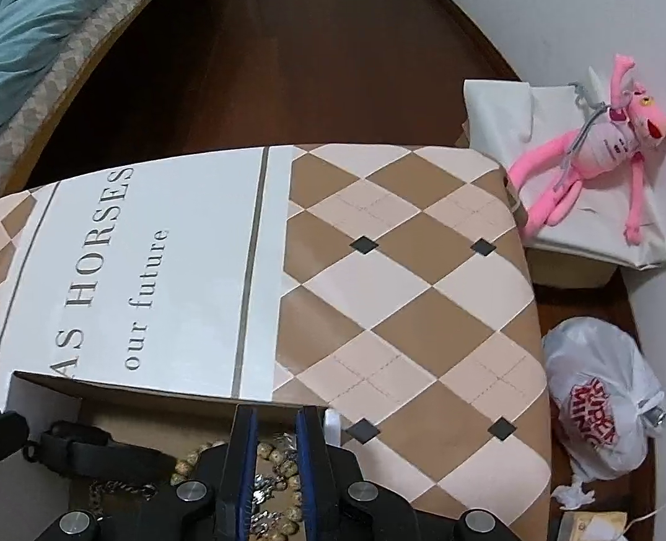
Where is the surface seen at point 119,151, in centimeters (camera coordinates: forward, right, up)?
(100.5, -63.3, 38.9)

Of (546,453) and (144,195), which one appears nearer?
(546,453)

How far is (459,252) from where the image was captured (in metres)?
0.254

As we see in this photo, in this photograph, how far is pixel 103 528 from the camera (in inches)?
2.05

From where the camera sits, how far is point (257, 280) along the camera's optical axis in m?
0.249

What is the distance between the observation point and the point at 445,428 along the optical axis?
0.199m

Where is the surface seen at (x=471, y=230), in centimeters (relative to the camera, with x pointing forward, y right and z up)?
(26.3, 10.0, 3.0)

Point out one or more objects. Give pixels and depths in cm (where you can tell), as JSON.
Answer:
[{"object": "black strap", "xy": [80, 447], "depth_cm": 14.9}, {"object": "pink plush toy", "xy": [594, 147]}, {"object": "plastic bag", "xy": [601, 401]}, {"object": "beads", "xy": [278, 518], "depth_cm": 17.4}]

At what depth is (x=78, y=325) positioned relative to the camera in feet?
0.780

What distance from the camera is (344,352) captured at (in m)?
0.224

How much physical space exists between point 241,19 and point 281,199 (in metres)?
1.601

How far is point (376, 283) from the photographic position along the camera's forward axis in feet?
0.804

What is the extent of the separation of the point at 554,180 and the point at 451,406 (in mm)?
577

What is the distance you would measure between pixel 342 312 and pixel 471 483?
130 millimetres

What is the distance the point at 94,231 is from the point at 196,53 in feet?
4.381

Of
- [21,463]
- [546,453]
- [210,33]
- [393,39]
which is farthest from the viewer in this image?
[210,33]

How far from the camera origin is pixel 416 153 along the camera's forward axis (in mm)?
301

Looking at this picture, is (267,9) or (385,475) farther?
(267,9)
